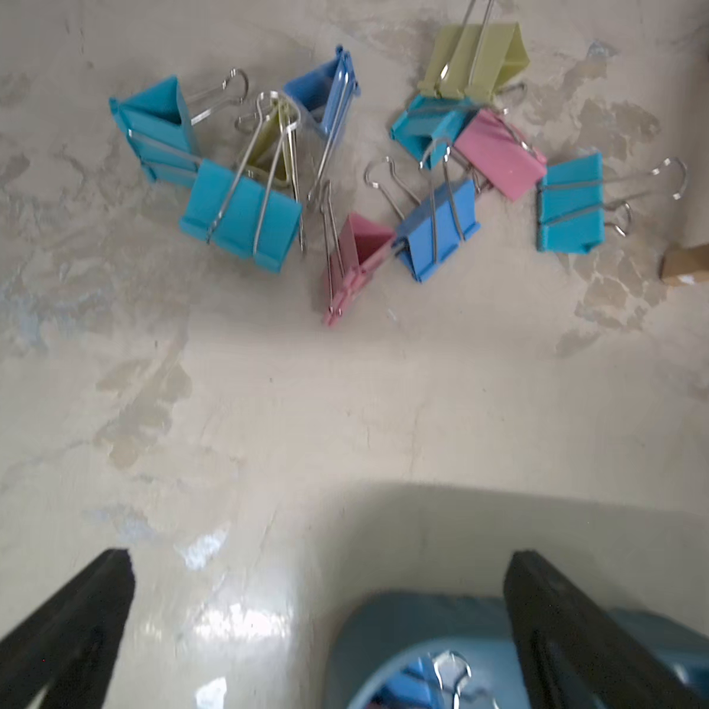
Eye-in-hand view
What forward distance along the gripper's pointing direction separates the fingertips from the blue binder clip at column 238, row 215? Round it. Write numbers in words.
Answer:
twelve centimetres
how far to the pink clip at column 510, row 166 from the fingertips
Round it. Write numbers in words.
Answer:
twenty-two centimetres
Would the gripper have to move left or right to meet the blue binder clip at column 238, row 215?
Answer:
left
